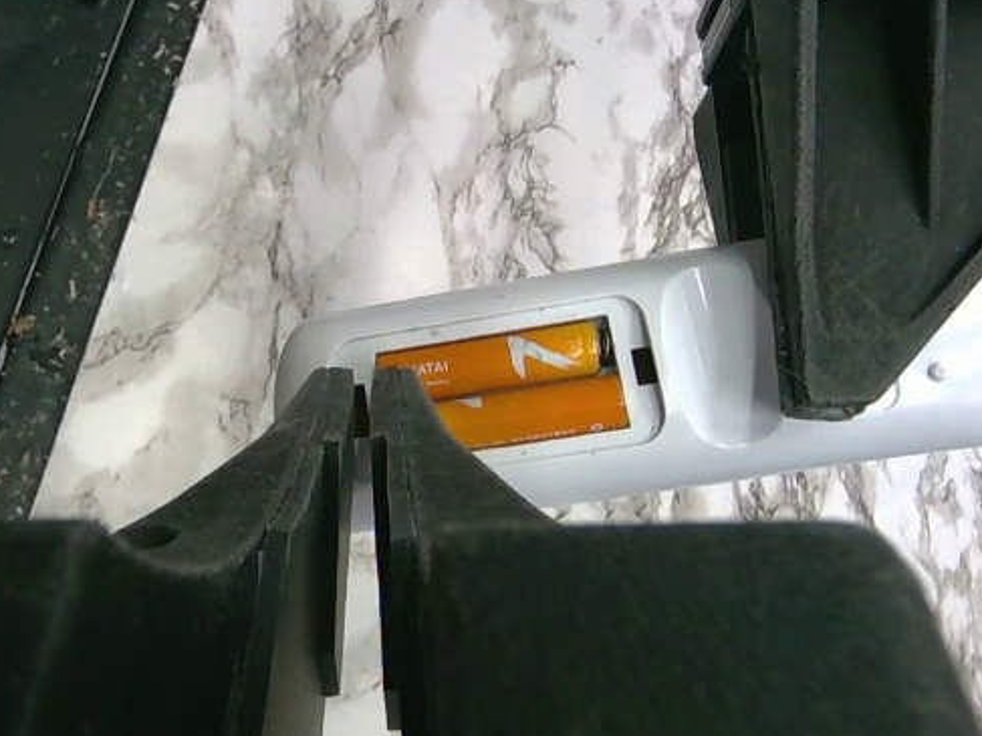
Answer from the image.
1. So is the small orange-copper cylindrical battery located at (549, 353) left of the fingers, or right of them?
Right
